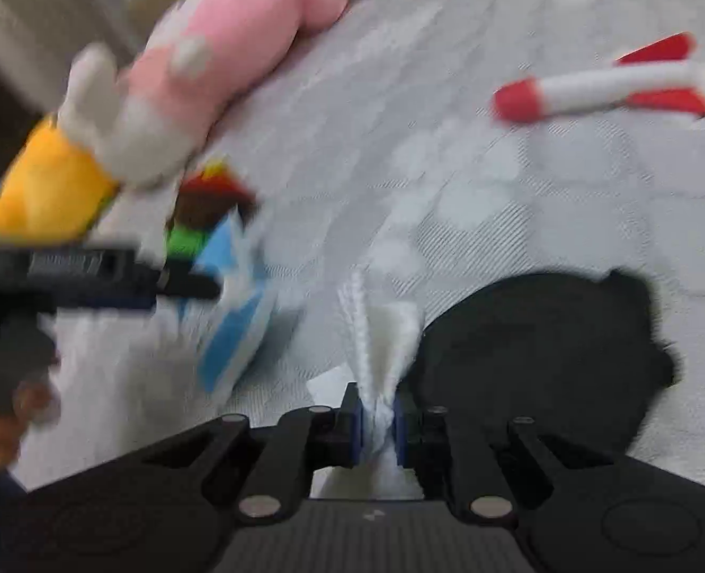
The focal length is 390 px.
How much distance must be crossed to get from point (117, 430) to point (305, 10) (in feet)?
2.09

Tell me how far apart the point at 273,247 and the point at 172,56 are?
11.57 inches

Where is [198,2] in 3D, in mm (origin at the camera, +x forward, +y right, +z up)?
(405, -215, 387)

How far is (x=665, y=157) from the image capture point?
189mm

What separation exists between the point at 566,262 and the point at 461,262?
0.201 feet

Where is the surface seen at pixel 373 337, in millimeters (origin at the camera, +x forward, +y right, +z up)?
(140, 7, -18)

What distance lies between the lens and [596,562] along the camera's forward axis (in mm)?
37

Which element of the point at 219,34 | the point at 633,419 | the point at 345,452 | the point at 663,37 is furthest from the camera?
the point at 219,34

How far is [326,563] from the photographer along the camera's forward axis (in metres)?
0.04

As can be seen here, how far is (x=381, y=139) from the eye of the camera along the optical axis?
0.32 metres

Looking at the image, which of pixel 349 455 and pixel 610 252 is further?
pixel 610 252

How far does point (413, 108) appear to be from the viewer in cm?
32.5

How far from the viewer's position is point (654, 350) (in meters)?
0.13

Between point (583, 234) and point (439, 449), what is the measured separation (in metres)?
0.17

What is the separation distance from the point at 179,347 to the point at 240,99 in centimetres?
40.7

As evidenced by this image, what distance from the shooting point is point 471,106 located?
294 mm

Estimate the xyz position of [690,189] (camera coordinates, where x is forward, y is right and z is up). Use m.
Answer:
(0.171, 0.207, 0.063)

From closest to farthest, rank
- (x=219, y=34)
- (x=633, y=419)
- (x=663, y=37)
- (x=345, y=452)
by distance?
(x=345, y=452)
(x=633, y=419)
(x=663, y=37)
(x=219, y=34)

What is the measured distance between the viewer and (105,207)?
0.60 m

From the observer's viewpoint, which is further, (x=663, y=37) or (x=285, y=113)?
(x=285, y=113)

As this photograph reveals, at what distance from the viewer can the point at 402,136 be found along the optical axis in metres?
0.31

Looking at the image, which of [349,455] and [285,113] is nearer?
[349,455]

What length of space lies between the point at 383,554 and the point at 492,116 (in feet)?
1.00
